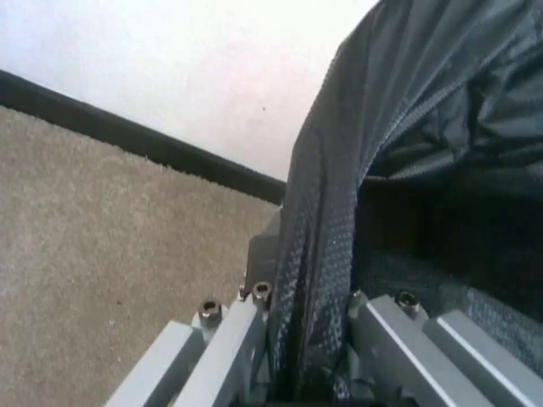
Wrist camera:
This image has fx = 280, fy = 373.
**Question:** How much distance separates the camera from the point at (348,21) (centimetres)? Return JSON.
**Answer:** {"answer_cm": 34}

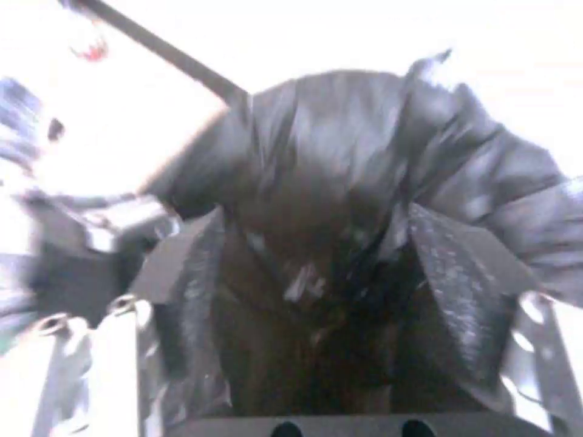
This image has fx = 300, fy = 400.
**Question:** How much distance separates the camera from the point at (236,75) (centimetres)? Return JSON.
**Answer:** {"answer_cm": 64}

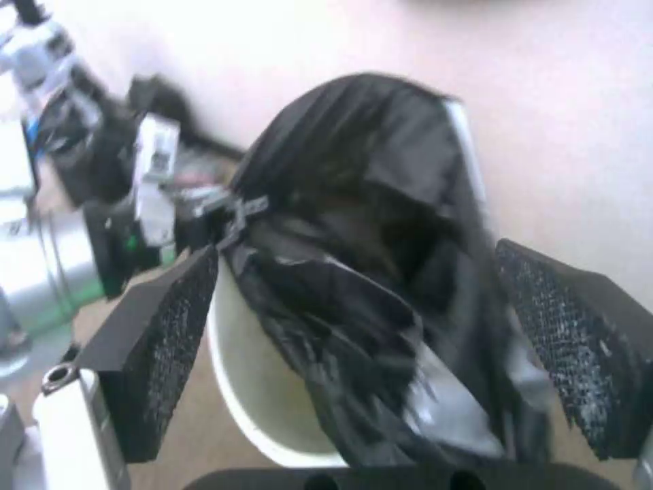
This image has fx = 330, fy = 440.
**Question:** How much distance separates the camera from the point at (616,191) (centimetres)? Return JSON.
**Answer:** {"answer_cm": 44}

